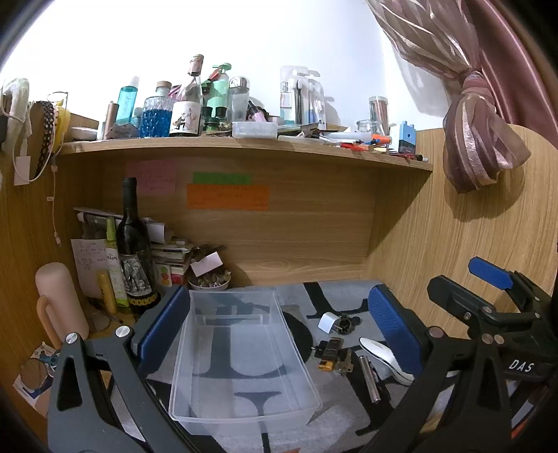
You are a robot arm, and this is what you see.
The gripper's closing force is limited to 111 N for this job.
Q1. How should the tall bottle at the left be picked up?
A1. Grip it firmly around the body and keep it upright so it doesn't tip or slip.

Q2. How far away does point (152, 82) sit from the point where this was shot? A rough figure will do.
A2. 41 centimetres or so.

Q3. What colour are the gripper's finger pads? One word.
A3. Blue

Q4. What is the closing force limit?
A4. The closing force is limited to 111 N.

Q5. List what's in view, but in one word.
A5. Bottles

